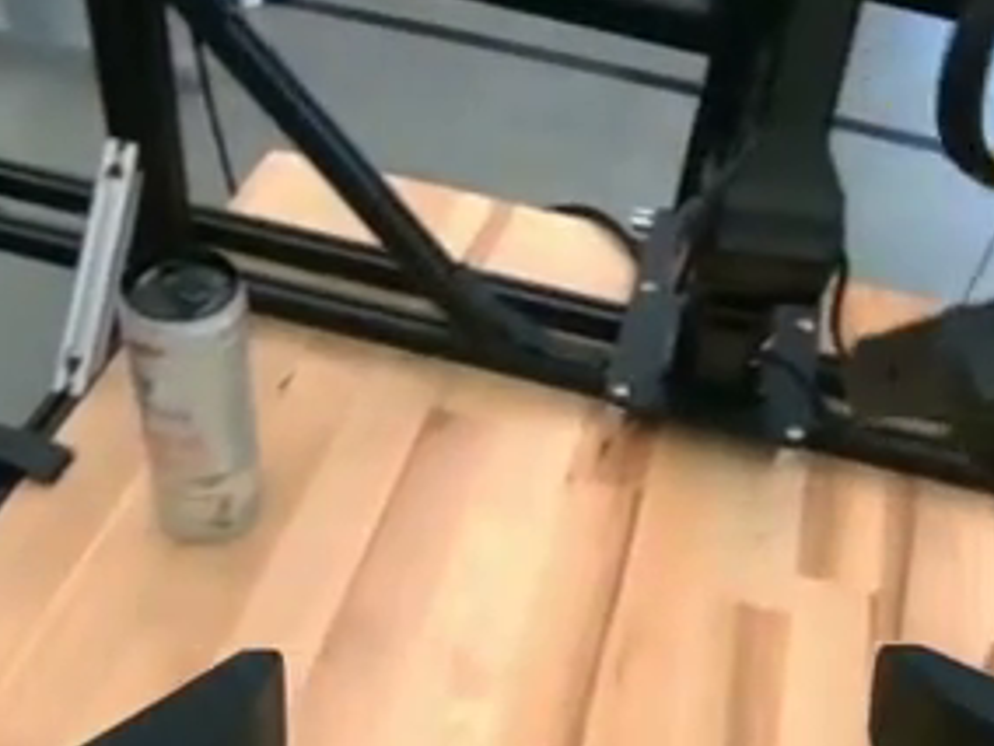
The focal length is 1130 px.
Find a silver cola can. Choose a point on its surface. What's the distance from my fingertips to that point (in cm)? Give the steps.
Where the fingertips would meet: at (595, 686), depth ≈ 10.9 cm
Silver cola can: at (187, 330), depth ≈ 49.8 cm
Ahead = object depth - fingertip depth = 49.8 - 10.9 = 38.9 cm
Right of the fingertips ≈ -14.2 cm
Down from the fingertips ≈ -9.0 cm
Total distance = √(ahead² + right² + down²) = √(38.9² + (-14.2)² + (-9.0)²) = 42.4 cm
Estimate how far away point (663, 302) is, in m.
0.741
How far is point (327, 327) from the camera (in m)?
0.735
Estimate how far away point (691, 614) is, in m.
0.608
